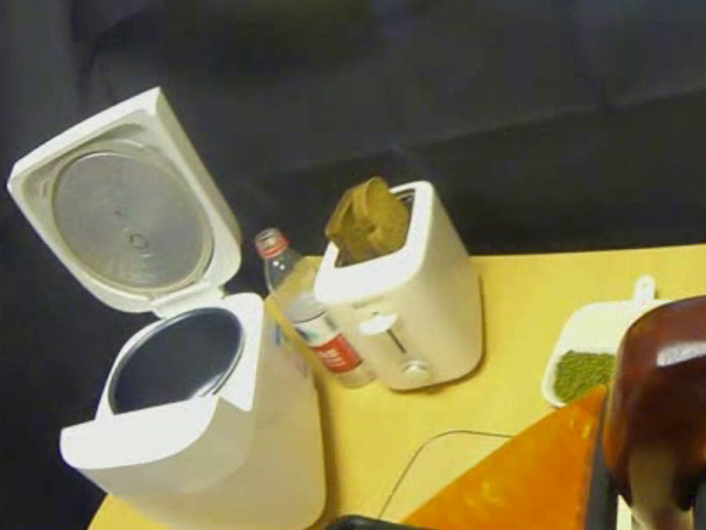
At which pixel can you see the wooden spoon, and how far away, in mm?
[692,368], 68 mm

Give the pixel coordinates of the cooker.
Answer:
[210,434]

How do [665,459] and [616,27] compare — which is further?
[616,27]

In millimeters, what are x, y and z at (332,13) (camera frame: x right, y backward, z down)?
(-58, -735, -385)

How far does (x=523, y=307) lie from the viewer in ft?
2.110

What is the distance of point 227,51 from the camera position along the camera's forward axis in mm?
873

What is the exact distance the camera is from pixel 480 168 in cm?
77.7

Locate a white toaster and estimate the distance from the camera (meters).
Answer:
(405,305), 0.539 meters

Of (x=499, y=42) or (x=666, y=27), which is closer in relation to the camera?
(x=666, y=27)

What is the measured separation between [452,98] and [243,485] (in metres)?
0.598

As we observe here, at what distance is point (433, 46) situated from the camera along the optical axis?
0.693 metres

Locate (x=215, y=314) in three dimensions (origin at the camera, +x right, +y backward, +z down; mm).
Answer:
(-164, -633, 67)

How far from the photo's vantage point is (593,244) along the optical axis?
772 millimetres

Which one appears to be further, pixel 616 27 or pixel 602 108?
pixel 602 108

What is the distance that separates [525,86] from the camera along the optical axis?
664mm

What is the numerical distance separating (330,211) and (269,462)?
0.582 m

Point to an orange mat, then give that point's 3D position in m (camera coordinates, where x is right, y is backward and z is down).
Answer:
[513, 476], at (0.026, -0.102, 0.048)

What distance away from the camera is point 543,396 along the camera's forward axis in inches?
20.67

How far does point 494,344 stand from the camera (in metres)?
0.621

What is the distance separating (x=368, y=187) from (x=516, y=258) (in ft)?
0.816

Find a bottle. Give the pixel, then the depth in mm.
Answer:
[305,311], 613 mm

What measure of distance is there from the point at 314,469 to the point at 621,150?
1.900 ft
